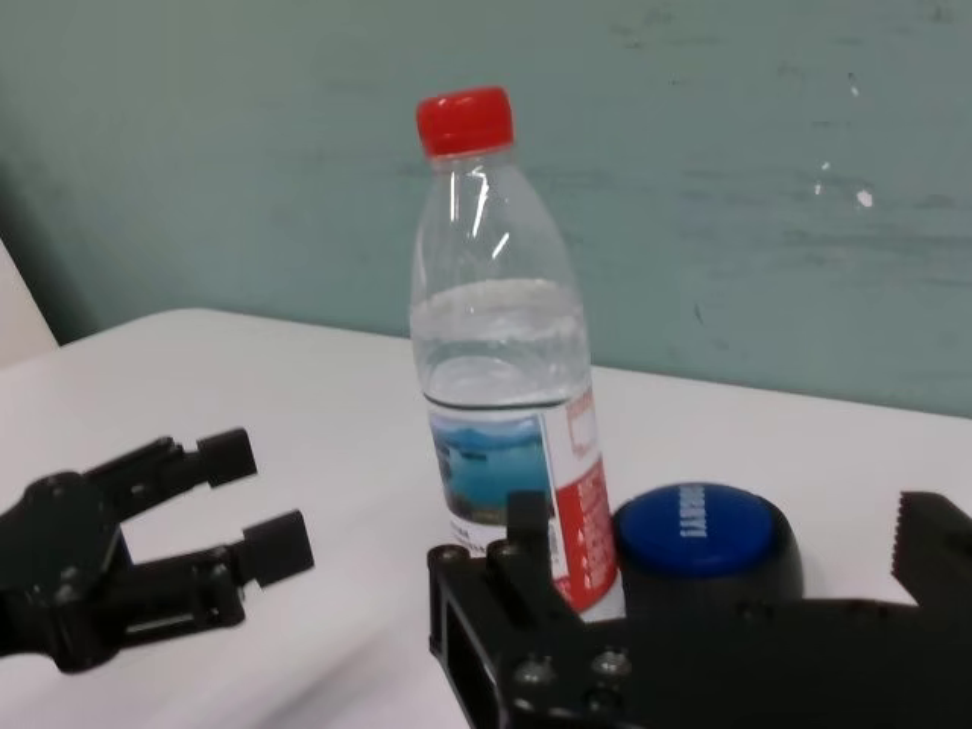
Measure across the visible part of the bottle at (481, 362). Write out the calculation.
Actual span ≈ 6.0 cm
Edges: (418, 372), (586, 346)
Apparent span = √((586 − 418)² + (372 − 346)²) = 170 px
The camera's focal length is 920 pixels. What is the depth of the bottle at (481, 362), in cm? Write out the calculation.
Distance = focal length × actual span / apparent span = 920 × 6.0 / 170 = 32.5 cm
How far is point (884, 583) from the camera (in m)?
0.400
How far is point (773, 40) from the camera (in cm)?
51.6
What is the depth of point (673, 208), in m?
0.593
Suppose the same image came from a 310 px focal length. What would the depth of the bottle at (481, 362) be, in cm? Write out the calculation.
Distance = focal length × actual span / apparent span = 310 × 6.0 / 170 = 10.9 cm
